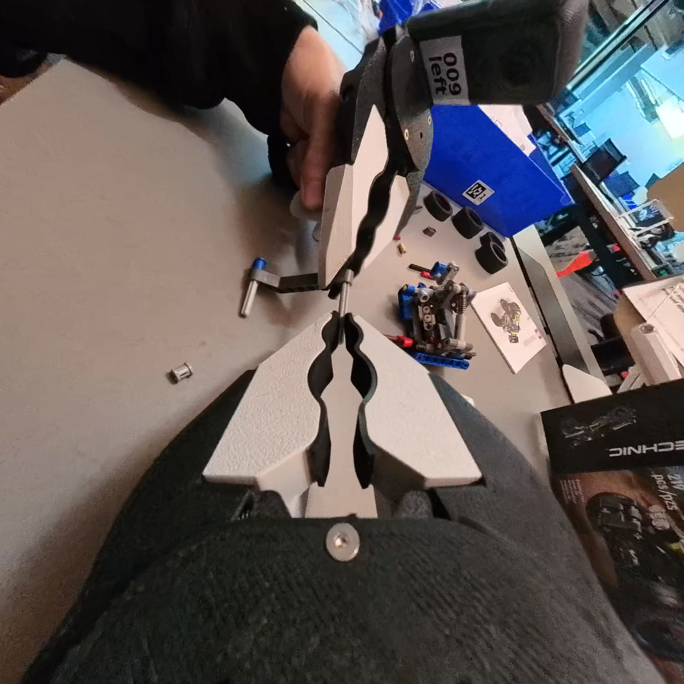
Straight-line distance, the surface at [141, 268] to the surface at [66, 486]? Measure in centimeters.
10.5 cm
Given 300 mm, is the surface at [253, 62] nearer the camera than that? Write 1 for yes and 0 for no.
1
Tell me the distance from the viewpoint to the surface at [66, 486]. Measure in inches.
Somewhere near 4.2 in.
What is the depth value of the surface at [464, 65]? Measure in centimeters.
About 16.9 cm from the camera.
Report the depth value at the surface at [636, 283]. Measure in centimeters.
Depth: 35.2 cm.
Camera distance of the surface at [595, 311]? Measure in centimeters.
It's about 351.4 cm away.
